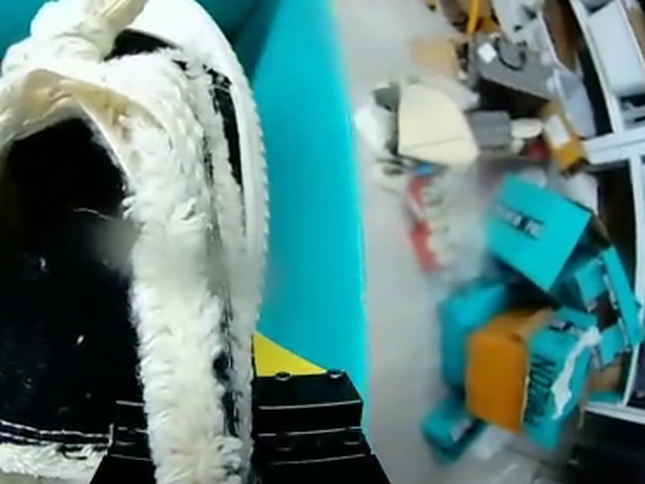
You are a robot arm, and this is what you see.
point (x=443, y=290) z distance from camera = 54.2 inches
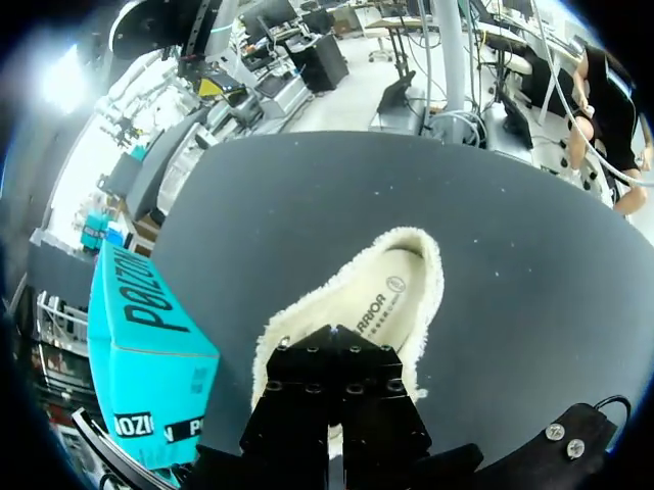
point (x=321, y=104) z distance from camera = 64.0 inches
